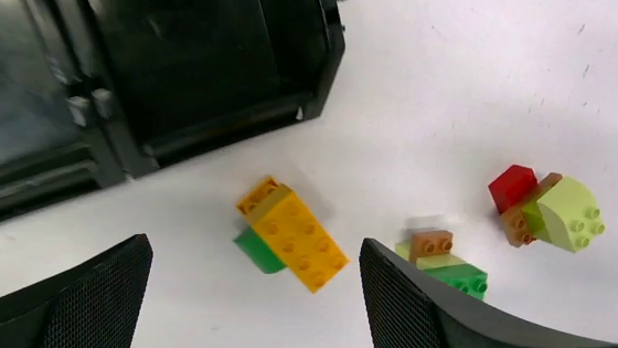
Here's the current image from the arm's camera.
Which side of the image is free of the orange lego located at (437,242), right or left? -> left
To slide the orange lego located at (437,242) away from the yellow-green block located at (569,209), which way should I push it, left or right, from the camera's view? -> left
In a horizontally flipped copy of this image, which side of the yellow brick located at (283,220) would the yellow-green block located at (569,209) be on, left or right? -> left
